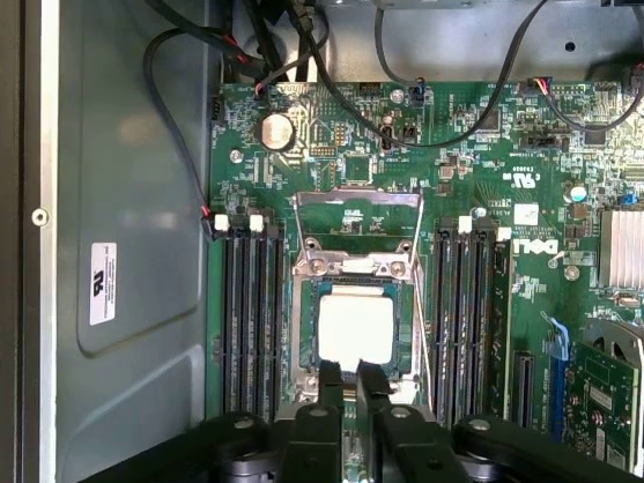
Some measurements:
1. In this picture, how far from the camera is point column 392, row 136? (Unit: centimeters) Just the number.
26.6
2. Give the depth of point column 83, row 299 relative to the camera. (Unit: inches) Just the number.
6.3
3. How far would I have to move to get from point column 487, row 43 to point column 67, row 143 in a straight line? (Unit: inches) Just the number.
9.4
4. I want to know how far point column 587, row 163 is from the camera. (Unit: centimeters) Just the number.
25.7
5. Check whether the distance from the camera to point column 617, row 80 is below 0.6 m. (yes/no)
Yes.
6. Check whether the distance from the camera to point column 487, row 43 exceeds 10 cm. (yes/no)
Yes.
